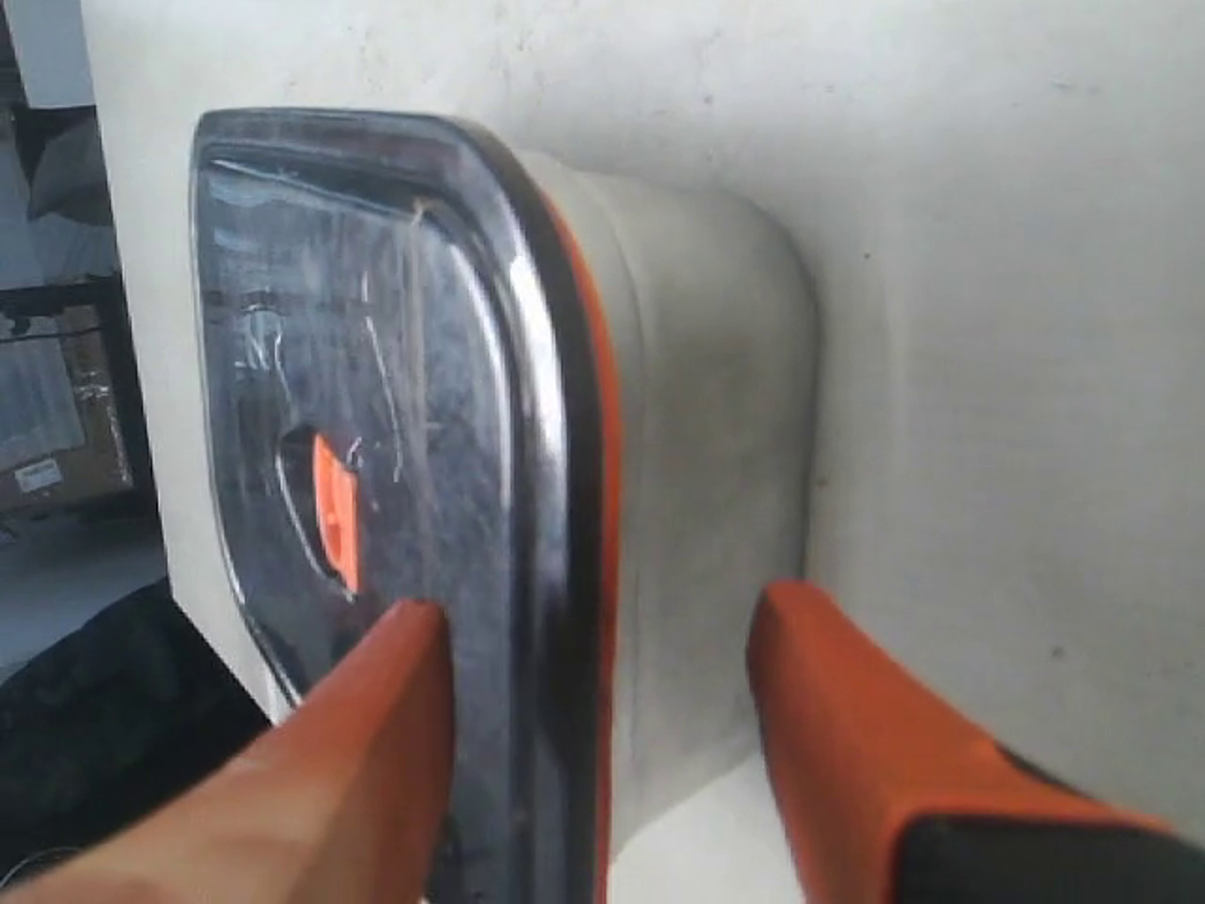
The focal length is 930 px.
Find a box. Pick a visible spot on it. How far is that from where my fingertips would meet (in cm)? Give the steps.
Where the fingertips would meet: at (612, 672), depth ≈ 12.0 cm
Box: at (64, 456), depth ≈ 201.7 cm
Forward = object depth − fingertip depth = 201.7 − 12.0 = 189.7 cm
Right of the fingertips ≈ -115.3 cm
Down from the fingertips ≈ 6.4 cm
Straight-line distance = √(forward² + right² + down²) = √(189.7² + (-115.3)² + 6.4²) = 222.1 cm
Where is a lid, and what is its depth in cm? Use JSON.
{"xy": [403, 390], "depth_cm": 16.3}
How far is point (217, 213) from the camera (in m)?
0.251
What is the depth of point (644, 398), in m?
0.146
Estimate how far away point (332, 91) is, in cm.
38.3
